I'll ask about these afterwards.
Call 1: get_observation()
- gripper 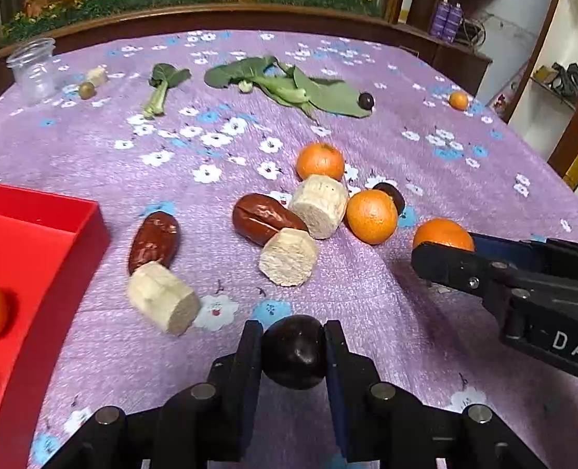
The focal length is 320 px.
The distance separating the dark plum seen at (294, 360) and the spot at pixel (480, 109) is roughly 55.2 centimetres.
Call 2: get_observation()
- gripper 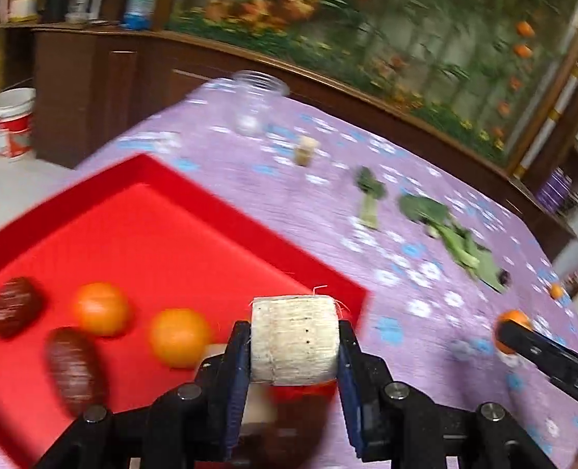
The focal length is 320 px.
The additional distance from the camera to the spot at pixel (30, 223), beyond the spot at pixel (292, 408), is 2.3 centimetres.
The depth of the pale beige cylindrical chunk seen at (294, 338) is 10.4 centimetres.
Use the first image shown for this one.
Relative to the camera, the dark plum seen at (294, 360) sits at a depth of 10.2 centimetres.
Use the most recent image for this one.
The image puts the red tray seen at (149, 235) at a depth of 23.7 centimetres.
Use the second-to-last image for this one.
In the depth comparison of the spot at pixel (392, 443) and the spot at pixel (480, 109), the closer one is the spot at pixel (392, 443).
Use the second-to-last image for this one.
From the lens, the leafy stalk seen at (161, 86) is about 33.0 centimetres away.
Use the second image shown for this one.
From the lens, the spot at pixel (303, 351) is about 10.1 centimetres away.
